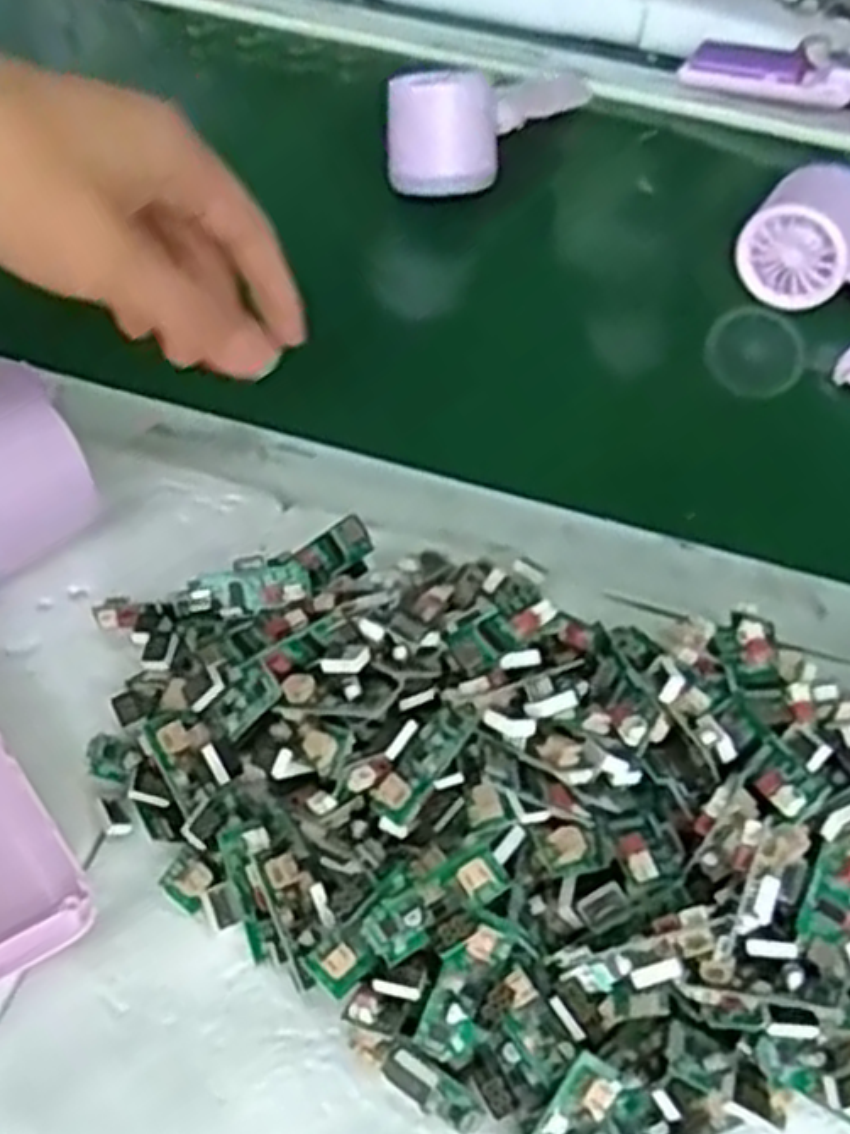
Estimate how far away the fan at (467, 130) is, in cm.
65.9
